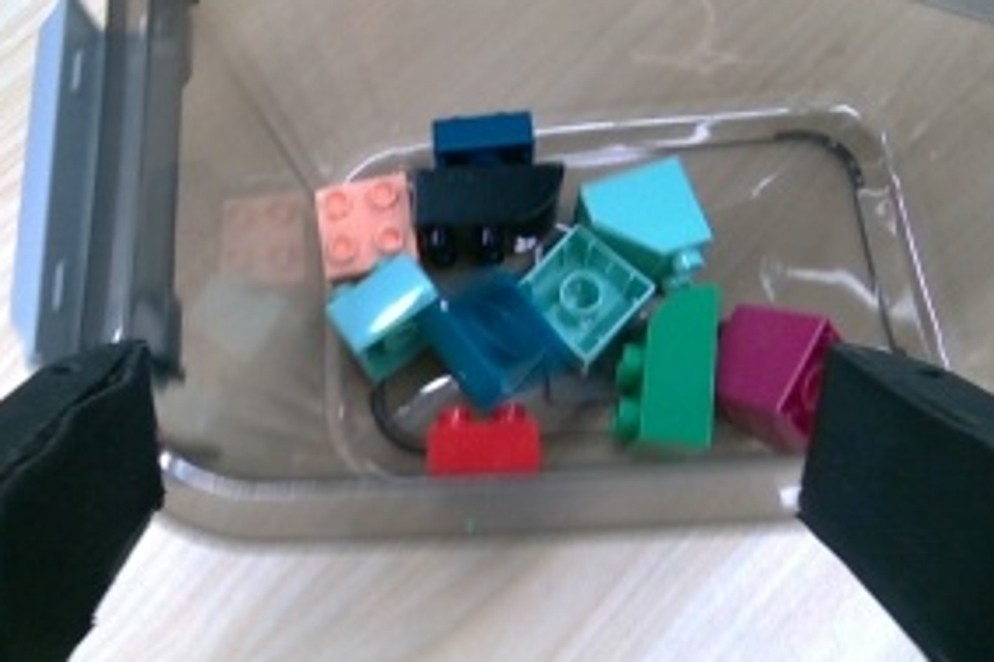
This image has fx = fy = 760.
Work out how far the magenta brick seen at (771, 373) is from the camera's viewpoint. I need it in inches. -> 8.5 in
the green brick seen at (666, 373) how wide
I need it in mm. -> 26 mm
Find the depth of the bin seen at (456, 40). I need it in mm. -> 298 mm
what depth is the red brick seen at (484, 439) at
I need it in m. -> 0.218 m
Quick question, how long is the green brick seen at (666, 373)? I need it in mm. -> 46 mm
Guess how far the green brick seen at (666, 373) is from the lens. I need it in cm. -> 21.7 cm
